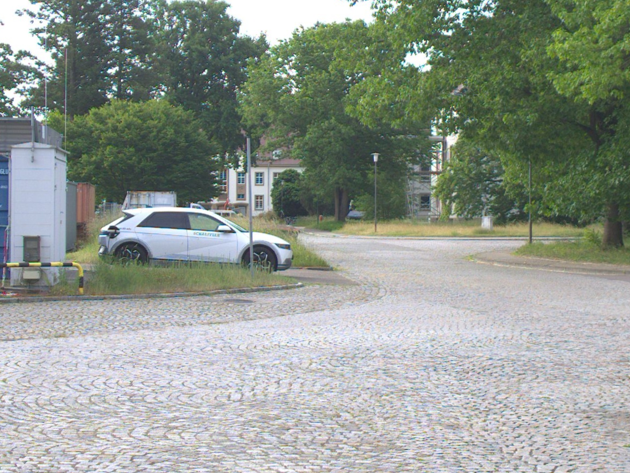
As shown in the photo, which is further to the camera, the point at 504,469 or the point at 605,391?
the point at 605,391

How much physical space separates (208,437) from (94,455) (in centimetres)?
128

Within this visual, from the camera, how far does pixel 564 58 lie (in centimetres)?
4738

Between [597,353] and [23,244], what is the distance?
17.6 m

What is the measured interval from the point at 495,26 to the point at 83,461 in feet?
136

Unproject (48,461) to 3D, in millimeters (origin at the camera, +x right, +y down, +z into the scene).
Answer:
(-1670, 1399, 10562)

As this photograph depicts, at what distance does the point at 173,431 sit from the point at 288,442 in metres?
0.96

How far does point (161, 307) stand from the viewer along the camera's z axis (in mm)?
28824

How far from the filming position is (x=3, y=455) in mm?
10801

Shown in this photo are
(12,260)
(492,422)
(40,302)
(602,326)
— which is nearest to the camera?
(492,422)

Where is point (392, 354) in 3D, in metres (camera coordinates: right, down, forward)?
(0.87, 1.30, 18.87)

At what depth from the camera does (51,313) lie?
27.2 meters

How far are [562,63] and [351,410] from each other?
3725 centimetres

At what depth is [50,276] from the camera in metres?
30.5

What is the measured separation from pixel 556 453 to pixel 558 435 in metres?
1.02

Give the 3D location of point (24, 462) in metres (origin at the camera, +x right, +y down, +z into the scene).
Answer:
(-1.81, 1.40, 10.51)

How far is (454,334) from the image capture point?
21.8 m

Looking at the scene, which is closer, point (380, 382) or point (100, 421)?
point (100, 421)

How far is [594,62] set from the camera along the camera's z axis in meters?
46.0

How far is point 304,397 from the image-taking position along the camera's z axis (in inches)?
573

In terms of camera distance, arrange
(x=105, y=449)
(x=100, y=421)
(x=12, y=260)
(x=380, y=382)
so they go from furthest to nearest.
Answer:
1. (x=12, y=260)
2. (x=380, y=382)
3. (x=100, y=421)
4. (x=105, y=449)

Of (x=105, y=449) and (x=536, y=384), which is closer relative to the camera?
(x=105, y=449)

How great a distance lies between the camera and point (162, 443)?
11576 millimetres
